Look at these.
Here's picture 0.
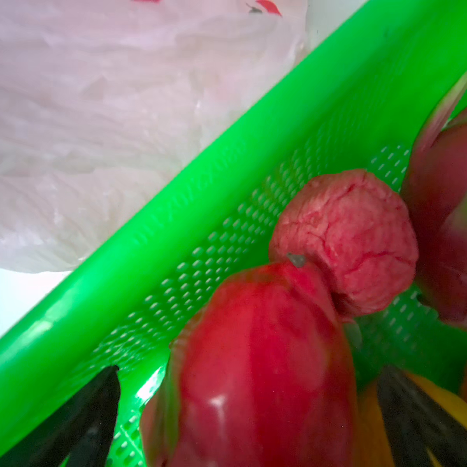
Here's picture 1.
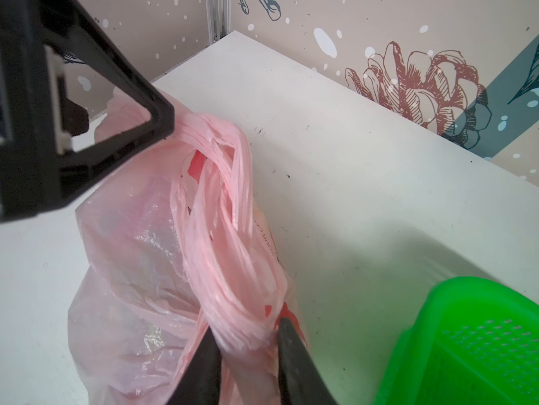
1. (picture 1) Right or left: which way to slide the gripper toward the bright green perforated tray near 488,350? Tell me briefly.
Right for the bright green perforated tray near 488,350.
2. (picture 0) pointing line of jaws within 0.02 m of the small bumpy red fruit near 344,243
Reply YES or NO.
NO
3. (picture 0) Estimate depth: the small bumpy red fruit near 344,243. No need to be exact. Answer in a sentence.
The small bumpy red fruit near 344,243 sits about 0.11 m away.
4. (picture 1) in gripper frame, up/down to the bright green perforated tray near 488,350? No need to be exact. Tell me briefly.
A correction of 0.14 m down.
